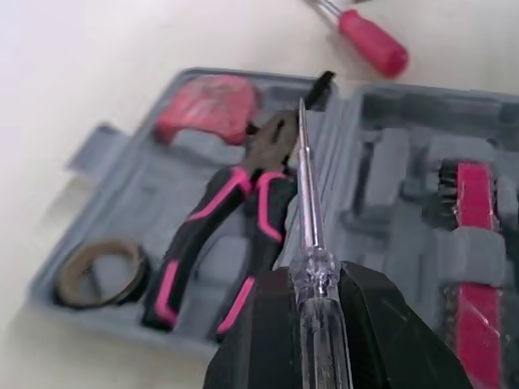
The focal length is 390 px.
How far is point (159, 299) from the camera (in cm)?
17.8
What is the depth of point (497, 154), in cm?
22.4
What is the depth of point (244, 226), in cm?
20.3
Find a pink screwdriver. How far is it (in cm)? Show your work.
Position in the image: (376, 45)
Edges: (350, 40), (368, 20)
Apparent size = √((368 - 350)² + (40 - 20)²) = 27 px
Actual size ≈ 2.0 cm
Distance from the camera = focal length × actual size / apparent size = 390 × 2.0 / 27 = 28.9 cm
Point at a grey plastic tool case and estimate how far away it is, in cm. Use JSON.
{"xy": [381, 142], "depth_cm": 22.9}
